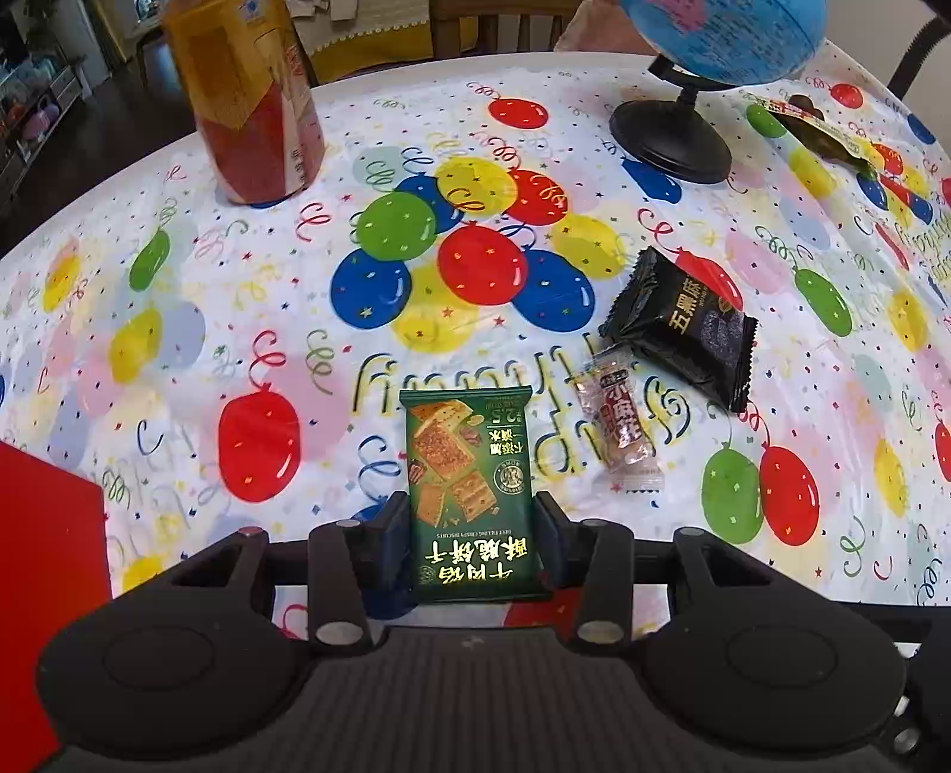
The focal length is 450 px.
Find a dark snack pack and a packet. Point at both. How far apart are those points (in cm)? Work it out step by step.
Dark snack pack: pixel (665, 315), depth ~ 17.4 cm
Packet: pixel (467, 439), depth ~ 16.3 cm
Offset in the image plane ~ 9.7 cm
Depth offset = 17.4 - 16.3 = 1.1 cm
Total distance = sqrt(offset in the image plane**2 + depth offset**2) = sqrt(9.7**2 + 1.1**2) = 9.8 cm
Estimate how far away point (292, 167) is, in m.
0.22
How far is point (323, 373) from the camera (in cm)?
19.2
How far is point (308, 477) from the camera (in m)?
0.17
